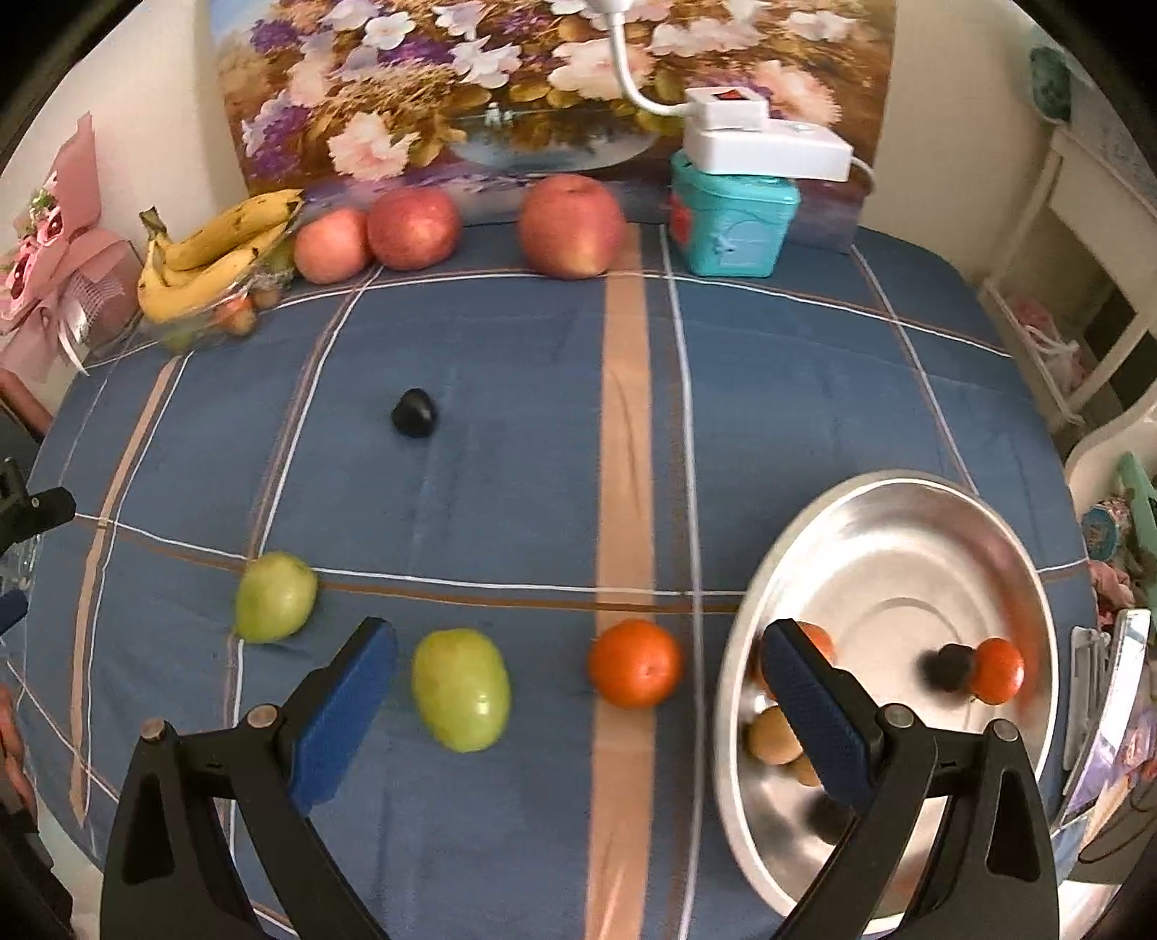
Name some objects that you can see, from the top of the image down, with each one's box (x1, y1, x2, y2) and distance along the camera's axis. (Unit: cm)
turquoise plastic container: [670, 150, 800, 278]; 25.0 cm
red apple: [518, 174, 626, 279]; 24.9 cm
red apple: [368, 187, 462, 271]; 27.1 cm
red apple: [294, 207, 370, 285]; 28.0 cm
clear plastic fruit container: [142, 214, 300, 355]; 27.2 cm
green fruit: [262, 235, 296, 273]; 28.4 cm
brown round fruit: [213, 295, 257, 338]; 27.5 cm
small black fruit: [391, 388, 438, 438]; 22.4 cm
round metal tray: [714, 471, 1058, 933]; 19.3 cm
green fruit: [234, 552, 317, 644]; 16.9 cm
brown round fruit: [588, 620, 683, 709]; 15.7 cm
brown round fruit: [752, 621, 837, 702]; 15.6 cm
green fruit: [411, 629, 511, 753]; 15.0 cm
brown round fruit: [746, 707, 803, 766]; 14.6 cm
brown round fruit: [787, 754, 821, 787]; 14.5 cm

